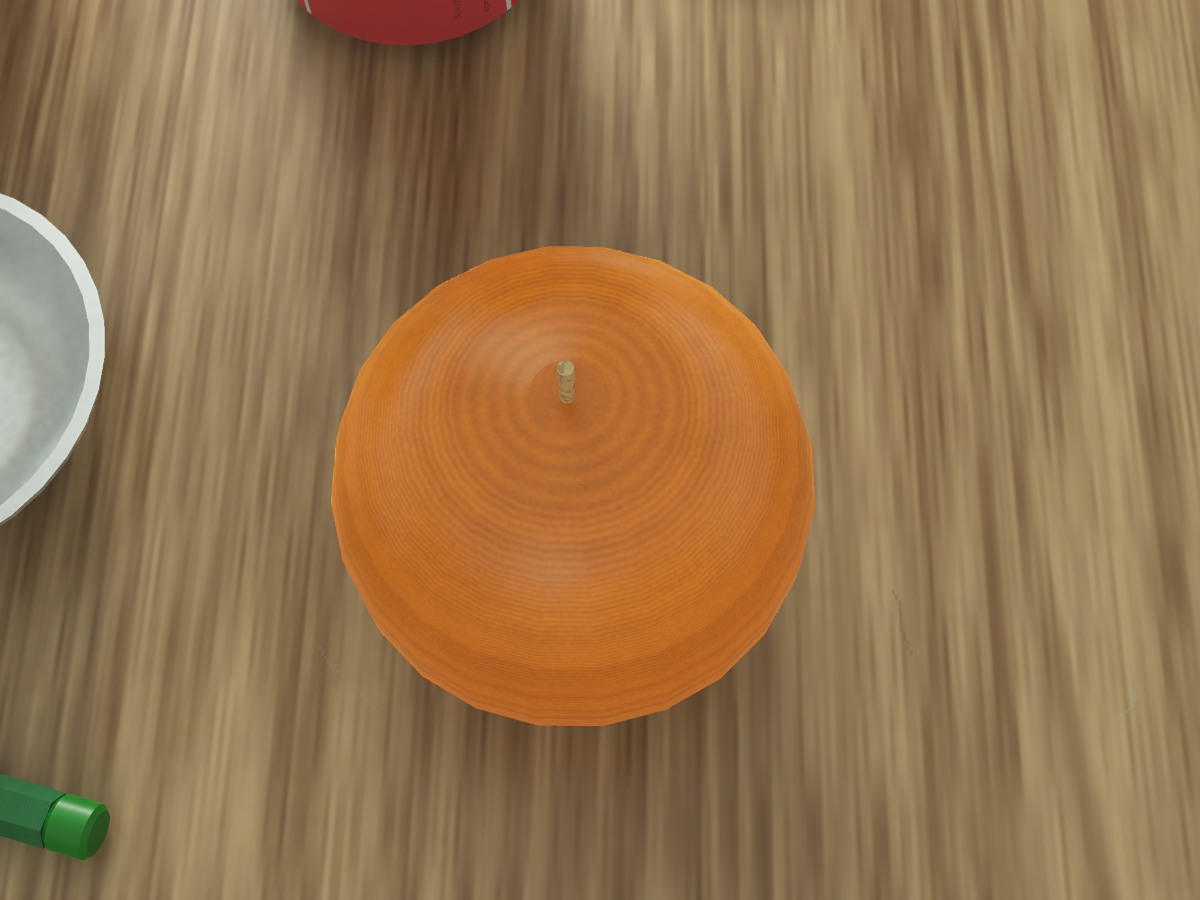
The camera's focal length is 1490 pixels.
How far away does pixel 500,510 sit from the point where this was shot?
A. 22.5 centimeters
B. 11.5 centimeters
A.
Camera distance of pixel 692,711?
A. 28.8 centimeters
B. 52.2 centimeters
C. 94.7 centimeters
D. 171.9 centimeters
A.
Give me the range from the camera to pixel 448,213.
A. 32.9 centimeters
B. 16.7 centimeters
A.
Distance of pixel 918,138 from camera < 63 centimeters?
A. Yes
B. No
A.
In this picture, how far from the camera is pixel 543,357?
A. 51.9 centimeters
B. 34.6 centimeters
C. 15.4 centimeters
D. 23.0 centimeters
D.
Work out how far pixel 500,510 is from pixel 674,646.
A. 2.0 centimeters
B. 3.6 centimeters
C. 0.6 centimeters
D. 1.1 centimeters
B.
Is pixel 674,646 less than 50 centimeters from the camera?
A. No
B. Yes
B.
Compute the depth of pixel 207,865 in camera coordinates.
A. 27.8 centimeters
B. 12.8 centimeters
C. 130.5 centimeters
D. 60.2 centimeters
A.
